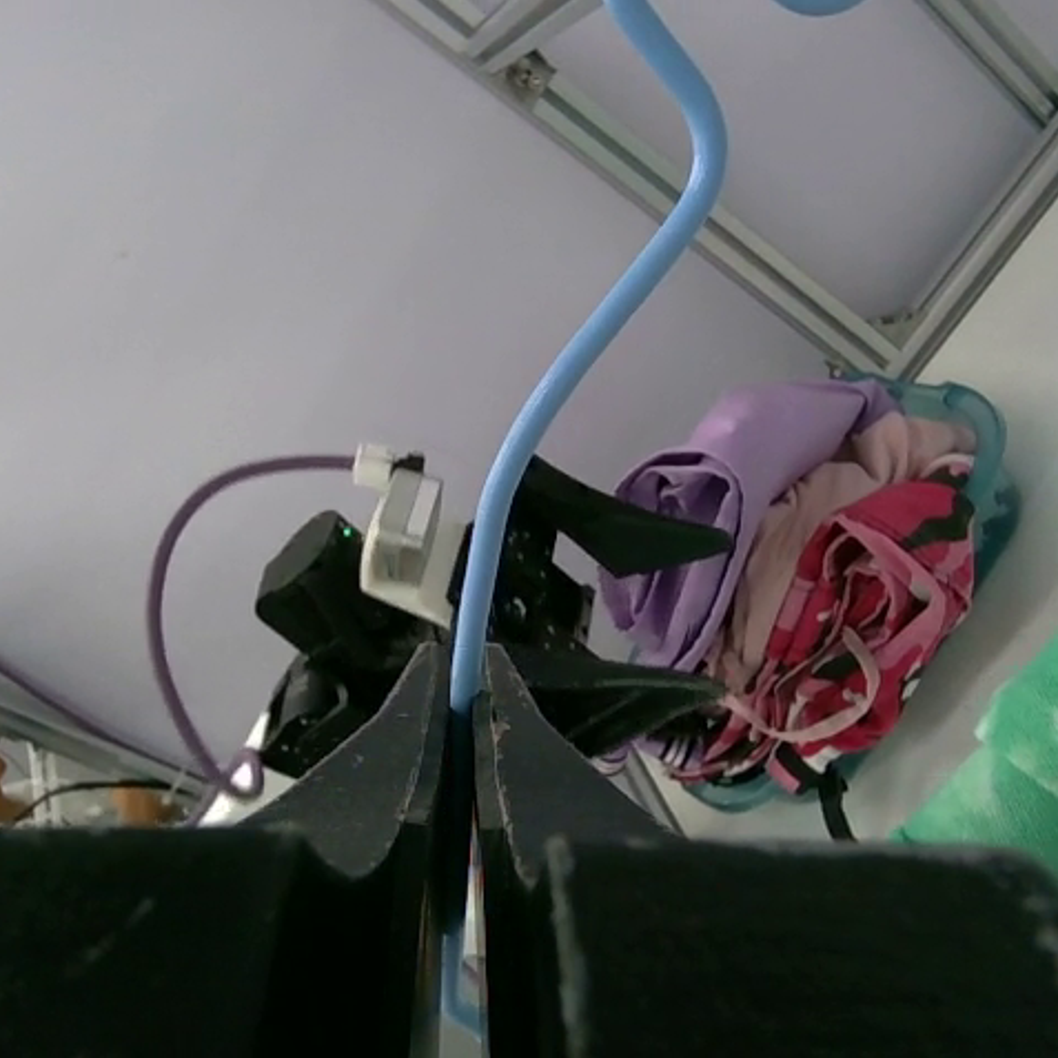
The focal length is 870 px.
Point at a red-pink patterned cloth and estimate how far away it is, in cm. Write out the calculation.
Pixel: (881, 584)
Opposite edges: (778, 780), (951, 457)
Size in pixels = sqrt((951 - 778)^2 + (780 - 457)^2) = 366 px
Real size ≈ 24.6 cm
Distance from the camera = focal length * real size / size in pixels = 870 * 24.6 / 366 = 58.5 cm
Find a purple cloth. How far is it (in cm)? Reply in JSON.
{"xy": [768, 433], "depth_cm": 54.0}
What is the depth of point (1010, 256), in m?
0.764
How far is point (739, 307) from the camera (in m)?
0.801
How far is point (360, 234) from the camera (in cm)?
72.8
